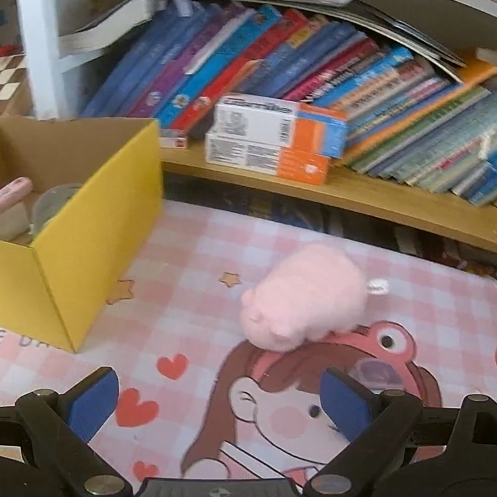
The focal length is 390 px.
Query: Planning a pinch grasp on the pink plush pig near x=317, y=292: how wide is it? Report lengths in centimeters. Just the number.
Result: 7.1
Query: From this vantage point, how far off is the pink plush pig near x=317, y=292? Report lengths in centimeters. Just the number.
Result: 28.3
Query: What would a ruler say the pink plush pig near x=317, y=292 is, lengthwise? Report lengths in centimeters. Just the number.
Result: 10.6
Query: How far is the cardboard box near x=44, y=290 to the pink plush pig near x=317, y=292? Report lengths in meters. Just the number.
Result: 0.198
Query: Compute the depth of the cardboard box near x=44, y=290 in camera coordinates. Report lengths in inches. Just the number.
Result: 9.9
